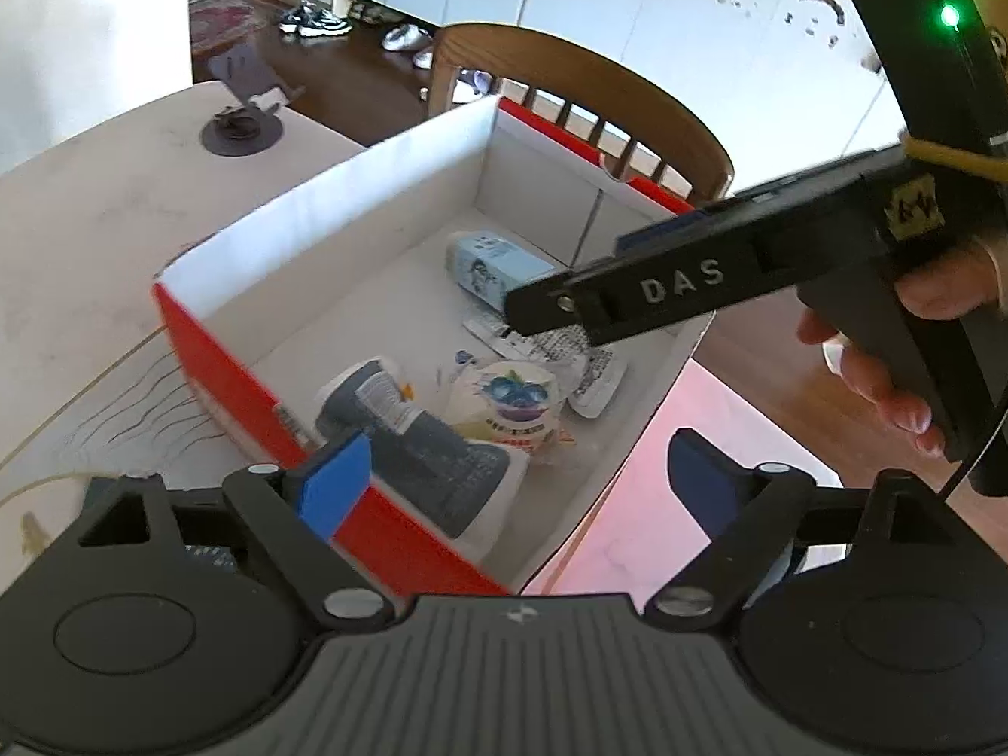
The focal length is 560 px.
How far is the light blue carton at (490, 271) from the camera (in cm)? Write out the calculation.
Physical span ≈ 4.6 cm
Opposite edges: (473, 295), (513, 240)
Apparent span = √((513 − 473)² + (295 − 240)²) = 68 px
Distance from the camera = focal length × physical span / apparent span = 560 × 4.6 / 68 = 37.9 cm
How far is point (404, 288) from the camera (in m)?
0.381
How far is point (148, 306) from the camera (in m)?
0.318
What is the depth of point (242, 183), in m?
0.417
